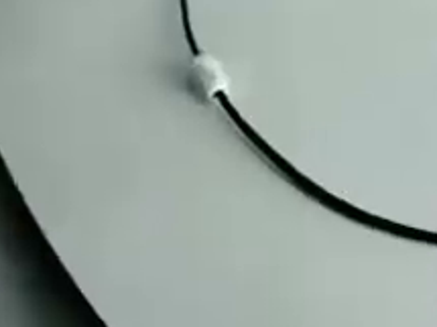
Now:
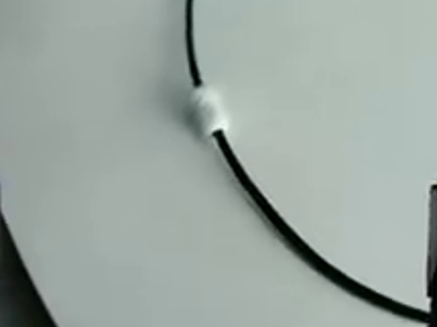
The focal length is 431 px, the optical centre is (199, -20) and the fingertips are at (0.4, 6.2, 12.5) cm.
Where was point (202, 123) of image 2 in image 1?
[204, 88]
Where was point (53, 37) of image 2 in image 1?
[58, 35]
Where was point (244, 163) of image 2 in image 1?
[245, 116]
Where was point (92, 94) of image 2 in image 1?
[98, 78]
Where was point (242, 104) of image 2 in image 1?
[240, 70]
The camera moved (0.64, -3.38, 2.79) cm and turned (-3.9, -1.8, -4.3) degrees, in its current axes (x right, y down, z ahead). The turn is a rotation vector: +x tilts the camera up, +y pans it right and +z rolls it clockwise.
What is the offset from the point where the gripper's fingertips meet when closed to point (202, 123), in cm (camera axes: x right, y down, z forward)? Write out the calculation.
Match in image 1: (204, 88)
Lens distortion: small
Corrected for the turn = (204, 88) rotated by (3.9, 1.8, 4.3) degrees = (210, 58)
Shift in y = 58 - 123 = -65 px
Pixels from centre = 58 - (-20) = 78 px
Depth = (focal length * move down - pixels from centre * move ahead) / shift = (431 * (-3.38) - 78 * 2.79) / (-65) = (-1456.78 - 217.62) / (-65) = -1674.4 / (-65) = 25.8 cm
Right of the camera: about 0.2 cm
Down from the camera: about 8.9 cm
Offset = (right, down, depth) - fingertips = (0.2, 8.9, 25.8) - (0.4, 6.2, 12.5) = (-0.2, 2.7, 13.3) cm
Is that point where the fingertips would close? no
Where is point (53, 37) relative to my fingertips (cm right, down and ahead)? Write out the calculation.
Match in image 1: (58, 35)
Lens distortion: small
Corrected for the turn = (58, 35) rotated by (3.9, 1.8, 4.3) degrees = (71, -5)
Shift in y = -5 - 37 = -42 px
Pixels from centre = -5 - (-20) = 15 px
Depth = (focal length * move down - pixels from centre * move ahead) / shift = (431 * (-3.38) - 15 * 2.79) / (-42) = (-1456.78 - 41.85) / (-42) = -1498.63 / (-42) = 35.7 cm
Right of the camera: about -12.6 cm
Down from the camera: about 5.0 cm
Offset = (right, down, depth) - fingertips = (-12.6, 5.0, 35.7) - (0.4, 6.2, 12.5) = (-13.0, -1.2, 23.2) cm
Is that point where the fingertips would close? no
